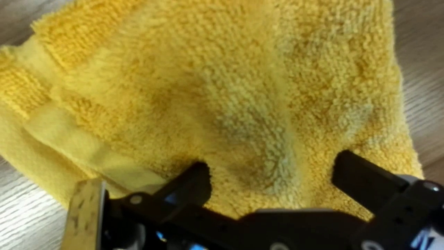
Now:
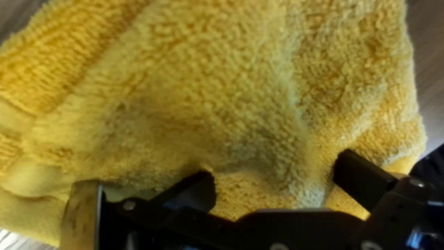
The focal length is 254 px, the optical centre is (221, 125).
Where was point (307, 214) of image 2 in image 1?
on the gripper
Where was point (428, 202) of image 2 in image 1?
on the gripper
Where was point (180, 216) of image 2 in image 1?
on the gripper
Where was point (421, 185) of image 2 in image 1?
on the gripper
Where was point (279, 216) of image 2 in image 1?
on the gripper
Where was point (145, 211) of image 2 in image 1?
on the gripper
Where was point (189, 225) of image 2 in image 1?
on the gripper
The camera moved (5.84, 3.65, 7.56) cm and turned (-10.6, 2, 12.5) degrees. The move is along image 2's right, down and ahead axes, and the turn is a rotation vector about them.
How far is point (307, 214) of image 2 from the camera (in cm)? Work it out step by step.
In image 1: it moves with the camera, so can't triangulate
Depth by eye ≈ 9.0 cm
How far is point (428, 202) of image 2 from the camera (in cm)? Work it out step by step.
In image 1: it moves with the camera, so can't triangulate
Depth by eye ≈ 9.4 cm
